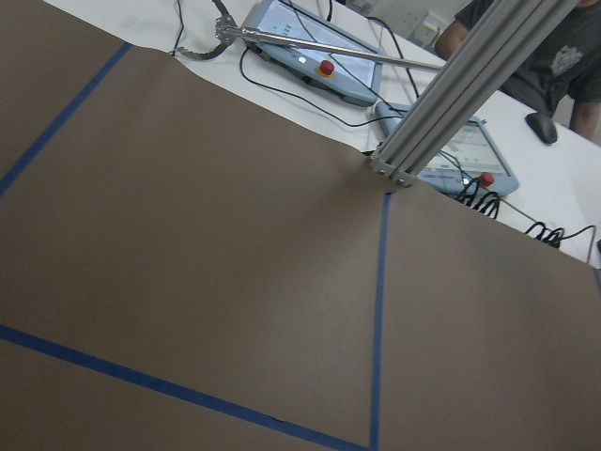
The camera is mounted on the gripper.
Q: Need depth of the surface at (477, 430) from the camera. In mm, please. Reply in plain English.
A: The distance from the camera to the surface at (477, 430) is 460 millimetres.
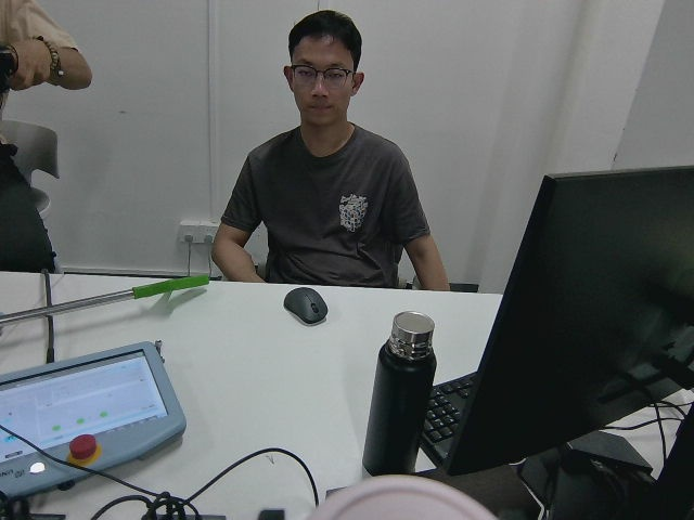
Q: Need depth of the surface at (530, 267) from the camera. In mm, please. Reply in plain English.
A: The distance from the camera to the surface at (530, 267) is 380 millimetres.
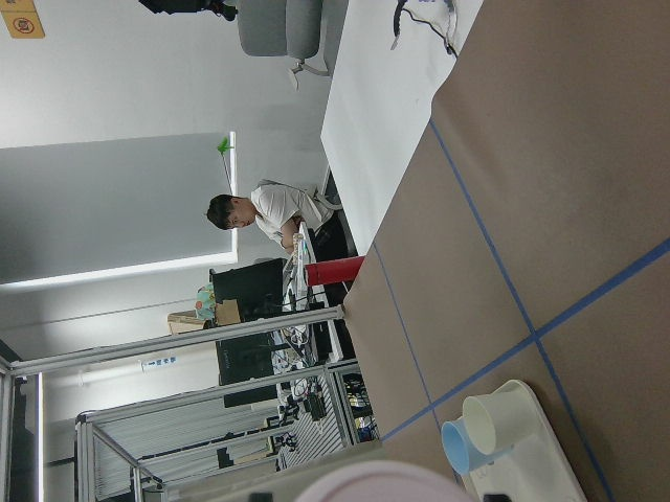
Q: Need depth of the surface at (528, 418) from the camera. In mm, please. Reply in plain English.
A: The distance from the camera to the surface at (528, 418) is 641 millimetres.
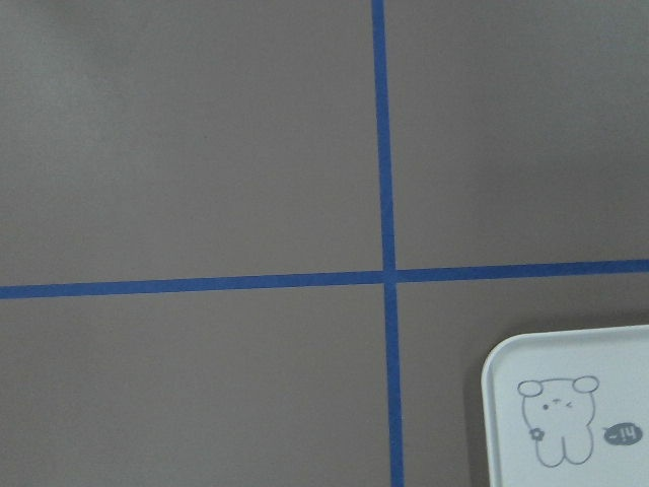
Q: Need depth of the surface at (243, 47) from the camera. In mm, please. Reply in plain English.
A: The distance from the camera to the surface at (243, 47) is 389 millimetres.
